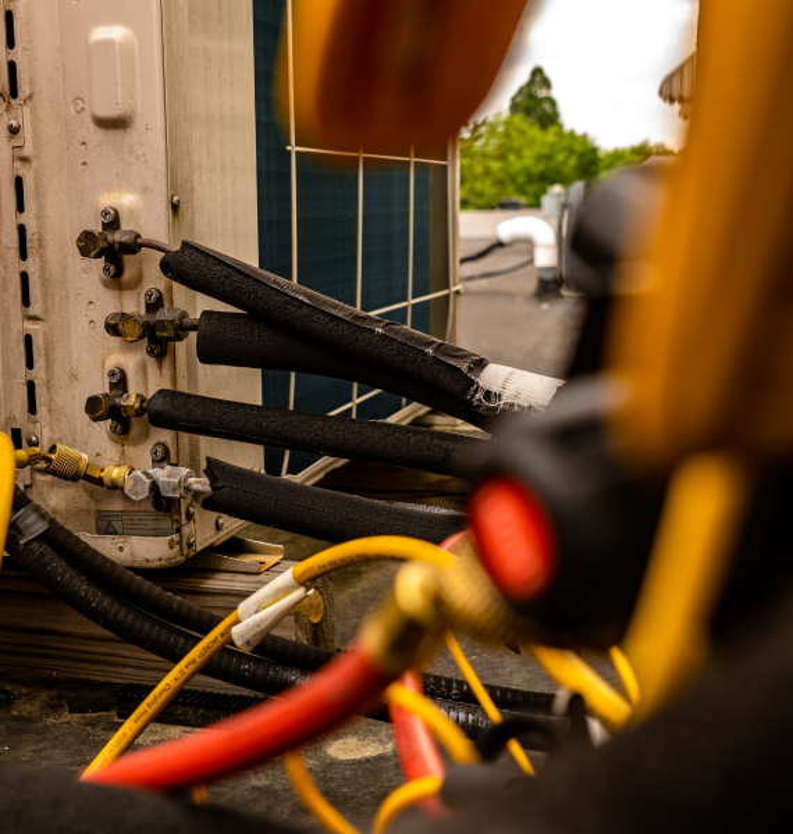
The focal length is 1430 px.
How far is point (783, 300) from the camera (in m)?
0.43
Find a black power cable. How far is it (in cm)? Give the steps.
Location: (210, 622)
Edges: (14, 509), (548, 709)
Size in pixels = √((548 − 14)² + (709 − 509)²) = 570 px
True size ≈ 35.8 cm
Depth = focal length × true size ÷ size in pixels = 1430 × 35.8 ÷ 570 = 89.8 cm
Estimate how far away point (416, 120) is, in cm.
46.5
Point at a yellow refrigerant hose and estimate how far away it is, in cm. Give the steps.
Location: (164, 692)
Edges: (84, 777), (238, 615)
Size in pixels = √((238 − 84)² + (777 − 615)²) = 224 px
True size ≈ 11.3 cm
Depth = focal length × true size ÷ size in pixels = 1430 × 11.3 ÷ 224 = 72.1 cm
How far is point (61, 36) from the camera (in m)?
0.94
